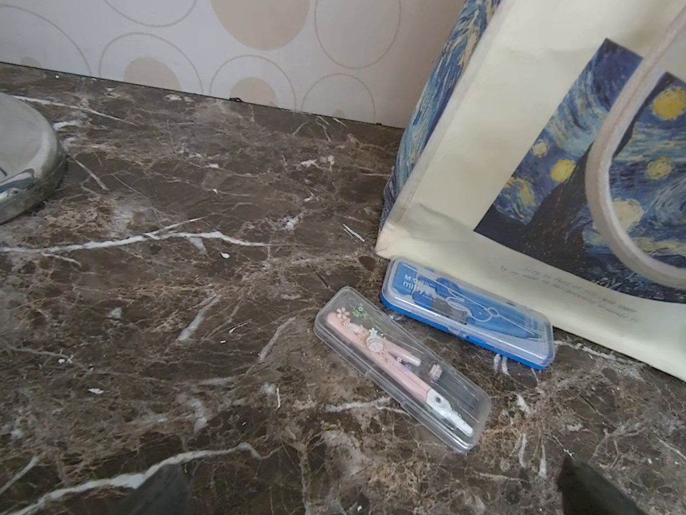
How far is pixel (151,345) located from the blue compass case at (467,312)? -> ~237 mm
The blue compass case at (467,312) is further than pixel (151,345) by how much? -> 61 mm behind.
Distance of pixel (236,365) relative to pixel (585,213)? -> Somewhere around 272 mm.
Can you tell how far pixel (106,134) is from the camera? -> I'd estimate 361 mm.
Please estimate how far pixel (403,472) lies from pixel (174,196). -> About 273 mm apart.
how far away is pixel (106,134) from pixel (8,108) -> My estimate is 65 mm.
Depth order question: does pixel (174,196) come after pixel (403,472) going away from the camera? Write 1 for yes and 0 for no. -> 1
